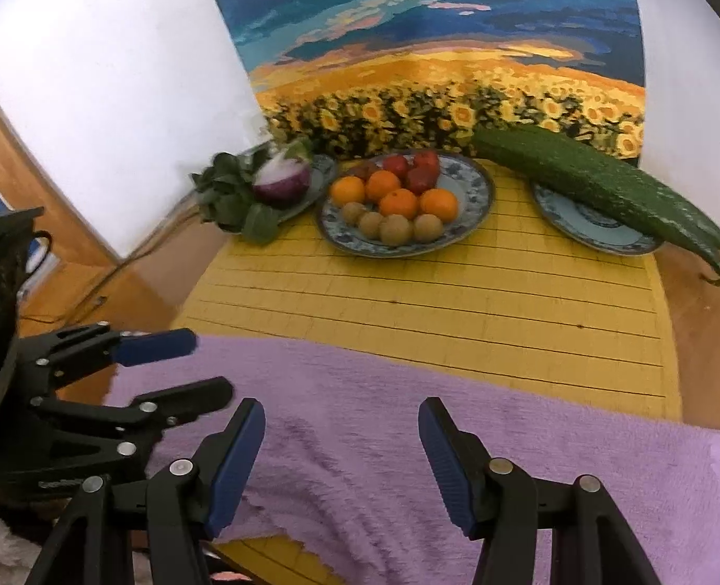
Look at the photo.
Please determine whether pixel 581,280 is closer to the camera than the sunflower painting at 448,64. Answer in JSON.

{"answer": true}

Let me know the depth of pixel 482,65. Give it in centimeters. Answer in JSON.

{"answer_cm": 26}

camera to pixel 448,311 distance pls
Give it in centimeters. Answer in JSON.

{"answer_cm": 23}

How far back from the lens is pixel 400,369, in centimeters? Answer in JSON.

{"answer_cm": 20}

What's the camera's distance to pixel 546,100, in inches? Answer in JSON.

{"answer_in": 10}

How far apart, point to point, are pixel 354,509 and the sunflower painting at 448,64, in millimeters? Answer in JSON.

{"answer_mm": 401}

